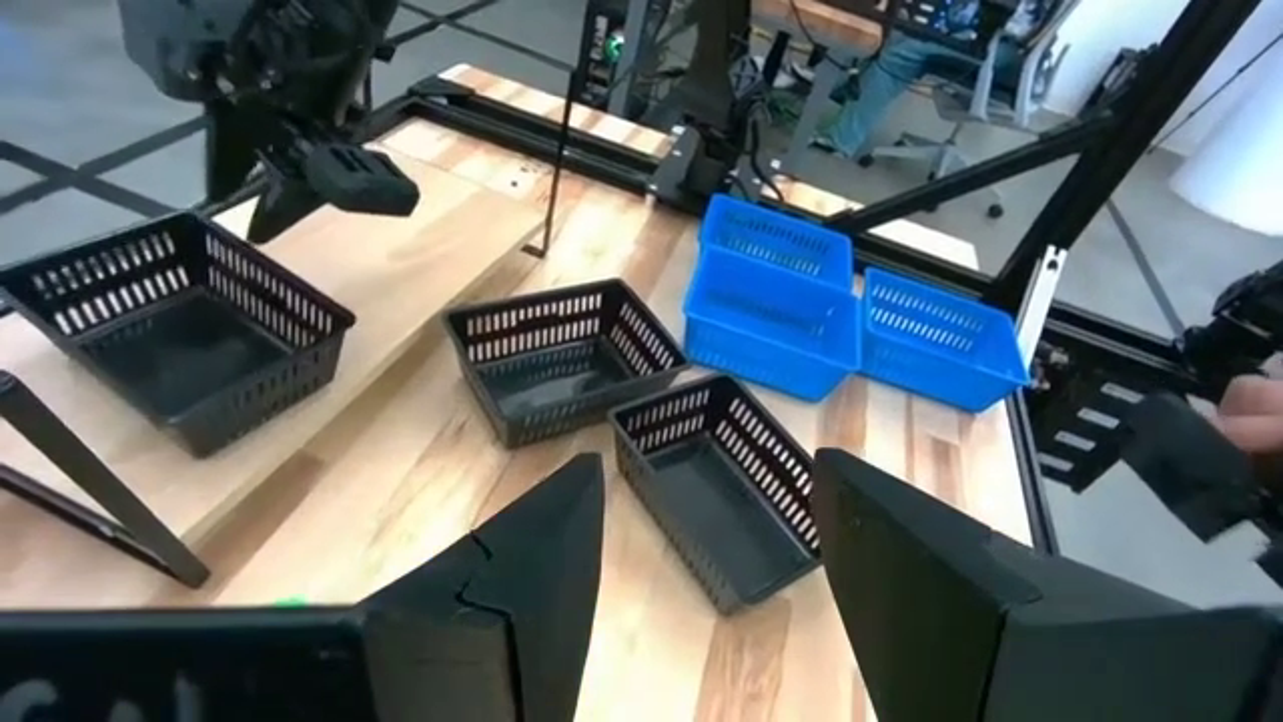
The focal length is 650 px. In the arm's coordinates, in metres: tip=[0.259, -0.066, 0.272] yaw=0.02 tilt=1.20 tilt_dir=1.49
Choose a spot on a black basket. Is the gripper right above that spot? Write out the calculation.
Black basket: at (197, 327)
Where the gripper would land: below the image
Error right in the image ≈ -0.250 m
Error up in the image ≈ 0.262 m
Image right, in the arm's axes = (cos(yaw), sin(yaw)) = (cos(0.02), sin(0.02)) = (1.000, 0.020)
Image up, in the arm's axes = (-sin(yaw), cos(yaw)) = (-0.020, 1.000)
Move = error right × image right + error up × image up = -0.250 × (1.000, 0.020) + 0.262 × (-0.020, 1.000) = (-0.255, 0.257) m
Target = tip + move = (0.259, -0.066) + (-0.255, 0.257) = (0.004, 0.191) m
Length of the move = √((-0.255)² + 0.257²) = 0.362 m
Lined up (within 0.02 m)? 0.362 ≥ 0.02, so no
